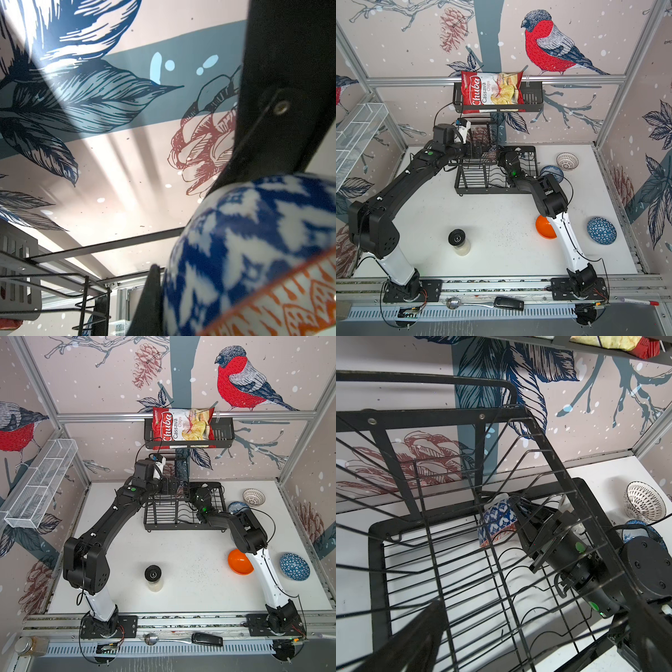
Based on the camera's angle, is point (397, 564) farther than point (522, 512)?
Yes

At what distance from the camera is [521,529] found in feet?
0.922

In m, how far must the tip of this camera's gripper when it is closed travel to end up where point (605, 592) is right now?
0.168

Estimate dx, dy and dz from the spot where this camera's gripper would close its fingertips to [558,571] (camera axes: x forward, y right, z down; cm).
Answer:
(15.9, 6.1, 3.8)

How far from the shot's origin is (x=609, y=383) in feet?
1.312

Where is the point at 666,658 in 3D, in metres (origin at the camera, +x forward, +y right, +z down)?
(0.061, 0.059, 0.053)

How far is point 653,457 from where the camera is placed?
2.042 feet

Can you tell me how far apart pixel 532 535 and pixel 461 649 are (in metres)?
0.192

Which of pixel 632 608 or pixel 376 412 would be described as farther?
pixel 376 412

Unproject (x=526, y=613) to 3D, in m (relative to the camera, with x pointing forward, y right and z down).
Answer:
(0.328, 0.042, 0.177)

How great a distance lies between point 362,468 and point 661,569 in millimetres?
476

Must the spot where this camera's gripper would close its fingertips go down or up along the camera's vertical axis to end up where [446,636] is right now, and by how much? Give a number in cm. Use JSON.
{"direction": "down", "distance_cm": 13.5}

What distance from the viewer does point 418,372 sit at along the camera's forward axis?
0.292 m

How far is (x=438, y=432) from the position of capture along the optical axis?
0.377 m

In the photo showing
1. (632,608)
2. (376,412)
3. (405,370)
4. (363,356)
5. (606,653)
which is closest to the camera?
(632,608)

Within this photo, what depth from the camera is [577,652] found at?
312 mm

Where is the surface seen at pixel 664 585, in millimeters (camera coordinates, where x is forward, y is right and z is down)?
(154, 151, 72)

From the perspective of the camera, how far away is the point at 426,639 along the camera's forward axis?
0.087 m

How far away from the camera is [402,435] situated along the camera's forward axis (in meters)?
0.362

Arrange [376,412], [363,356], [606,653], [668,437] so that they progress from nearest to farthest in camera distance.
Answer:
1. [376,412]
2. [363,356]
3. [606,653]
4. [668,437]

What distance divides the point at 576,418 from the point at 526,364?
20.2cm

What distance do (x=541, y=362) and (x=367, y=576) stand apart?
0.442m

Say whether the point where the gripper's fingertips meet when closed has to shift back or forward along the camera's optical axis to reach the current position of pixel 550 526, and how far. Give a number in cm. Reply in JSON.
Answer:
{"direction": "forward", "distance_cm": 14.0}

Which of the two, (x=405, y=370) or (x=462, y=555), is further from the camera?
(x=462, y=555)

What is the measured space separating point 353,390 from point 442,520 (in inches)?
8.28

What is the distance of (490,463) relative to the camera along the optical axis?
48.1 cm

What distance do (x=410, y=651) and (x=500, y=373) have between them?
0.357 m
